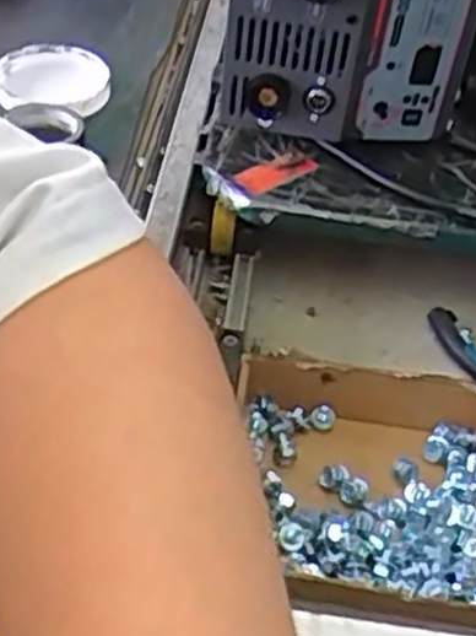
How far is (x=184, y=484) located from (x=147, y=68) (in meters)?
0.656

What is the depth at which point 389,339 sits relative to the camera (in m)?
0.655

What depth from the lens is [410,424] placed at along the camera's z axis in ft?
1.939

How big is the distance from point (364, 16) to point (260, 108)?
0.097 metres

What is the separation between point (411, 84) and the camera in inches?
25.08

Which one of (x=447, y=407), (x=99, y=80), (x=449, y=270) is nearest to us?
(x=447, y=407)

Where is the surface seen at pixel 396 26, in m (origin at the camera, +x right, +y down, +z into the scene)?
(0.107, -0.197, 0.601)

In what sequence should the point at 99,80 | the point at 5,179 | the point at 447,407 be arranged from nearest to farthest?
the point at 5,179, the point at 447,407, the point at 99,80

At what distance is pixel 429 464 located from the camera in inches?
22.50

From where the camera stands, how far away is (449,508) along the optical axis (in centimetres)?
54.0

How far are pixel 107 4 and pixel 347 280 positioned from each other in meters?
0.383

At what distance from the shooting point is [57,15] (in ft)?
2.582

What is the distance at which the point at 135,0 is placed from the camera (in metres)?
0.839

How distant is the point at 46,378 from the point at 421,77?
1.639ft

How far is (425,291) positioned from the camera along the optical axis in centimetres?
65.4

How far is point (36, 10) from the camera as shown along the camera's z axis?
2.575 ft

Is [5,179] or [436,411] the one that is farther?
[436,411]

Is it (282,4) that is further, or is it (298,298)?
(298,298)

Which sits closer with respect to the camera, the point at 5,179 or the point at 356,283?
the point at 5,179

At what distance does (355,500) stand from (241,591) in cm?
39.0

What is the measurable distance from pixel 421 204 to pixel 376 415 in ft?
0.490

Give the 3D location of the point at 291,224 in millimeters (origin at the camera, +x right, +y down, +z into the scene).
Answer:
(36, -64, 614)

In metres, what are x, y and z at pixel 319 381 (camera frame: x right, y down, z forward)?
(0.052, 0.040, 0.577)
